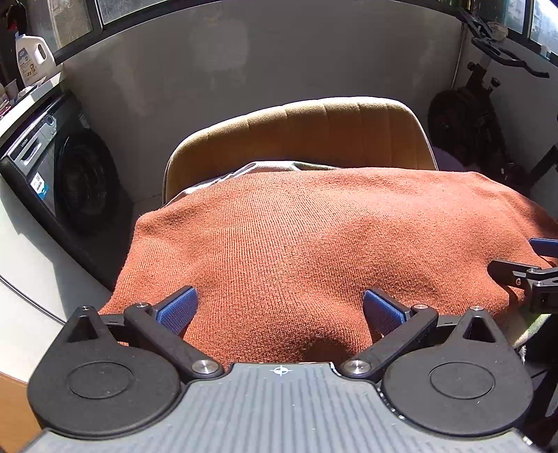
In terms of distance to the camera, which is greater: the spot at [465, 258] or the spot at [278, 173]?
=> spot at [278, 173]
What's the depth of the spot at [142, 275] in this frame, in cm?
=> 17.4
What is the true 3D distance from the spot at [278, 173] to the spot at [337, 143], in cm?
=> 12.8
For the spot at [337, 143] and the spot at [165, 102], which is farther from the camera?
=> spot at [165, 102]
